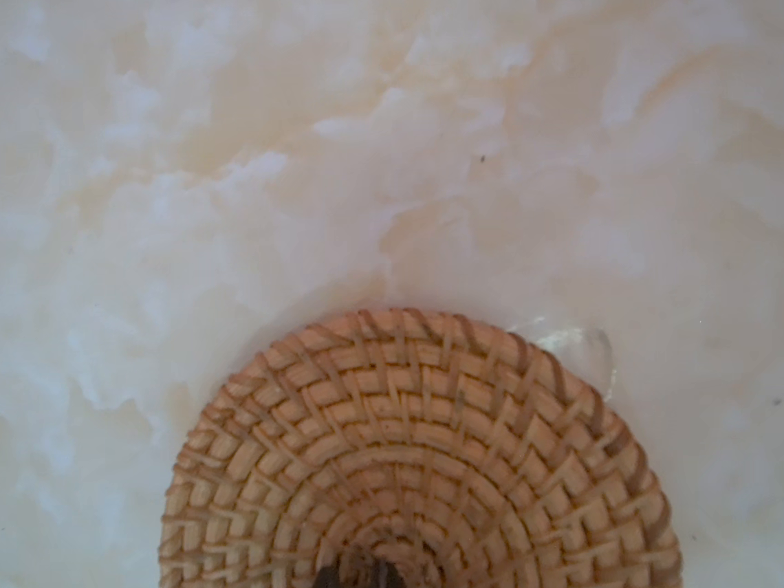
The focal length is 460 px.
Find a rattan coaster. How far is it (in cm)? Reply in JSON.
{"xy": [474, 433], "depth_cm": 9.2}
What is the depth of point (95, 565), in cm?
11.1
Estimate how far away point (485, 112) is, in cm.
9.6
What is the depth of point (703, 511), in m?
0.093
